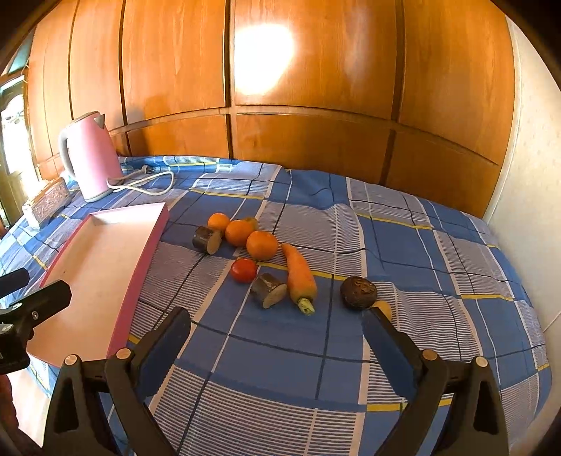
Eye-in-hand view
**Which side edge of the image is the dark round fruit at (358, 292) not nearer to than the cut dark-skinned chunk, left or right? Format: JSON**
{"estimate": "left"}

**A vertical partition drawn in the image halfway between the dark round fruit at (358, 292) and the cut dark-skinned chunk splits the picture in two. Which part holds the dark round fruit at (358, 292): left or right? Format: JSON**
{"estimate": "right"}

